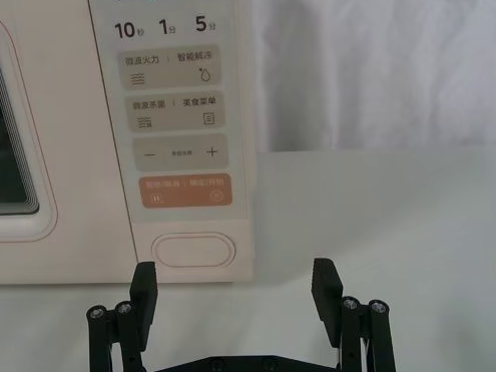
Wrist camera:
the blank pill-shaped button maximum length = 2.2in
